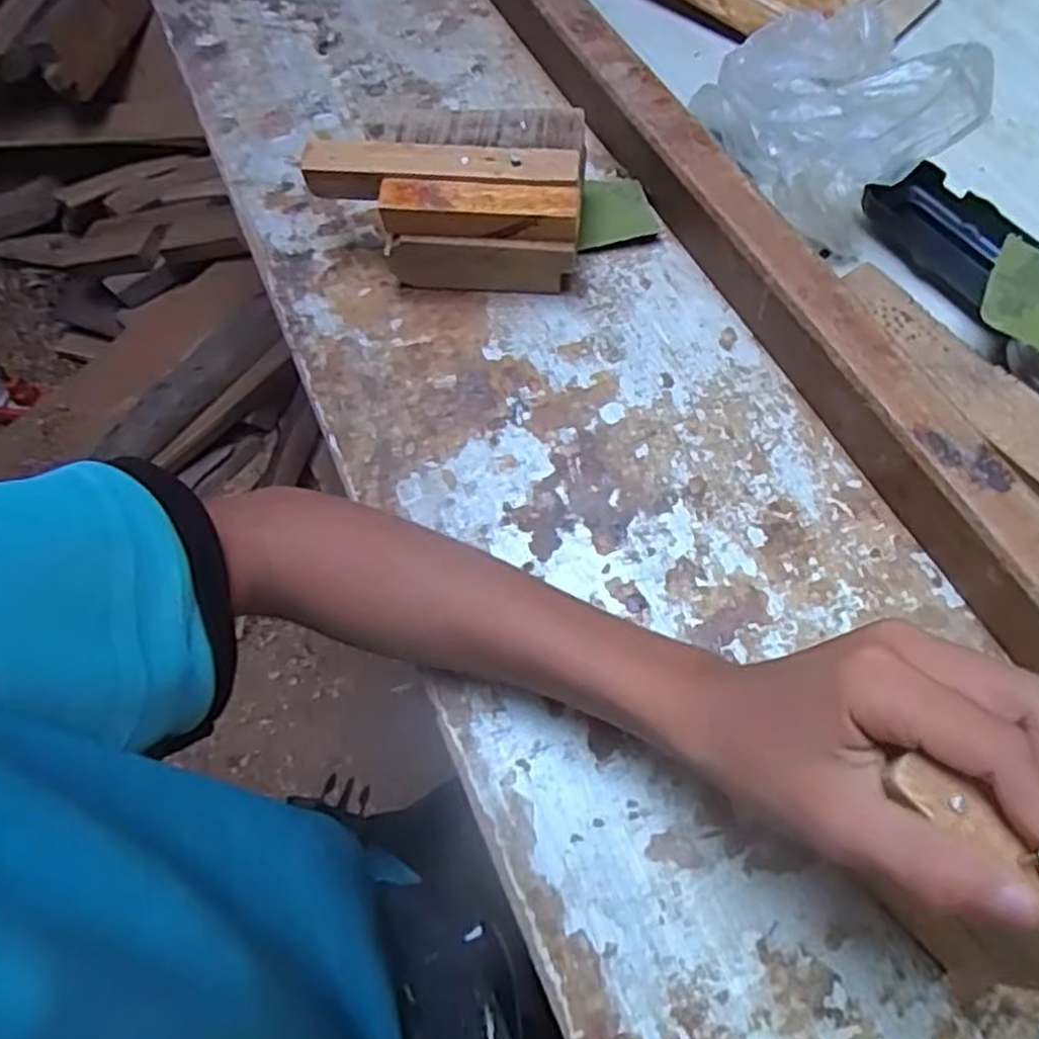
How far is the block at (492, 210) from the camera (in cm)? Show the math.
Opposite edges: (378, 206), (580, 214)
Real size ≈ 10.9 cm
Size in the image = √((580 - 378)² + (214 - 206)²) = 202 px
Focal length ≈ 770 px
Depth = focal length · real size / size in the image = 770 · 10.9 / 202 = 41.5 cm
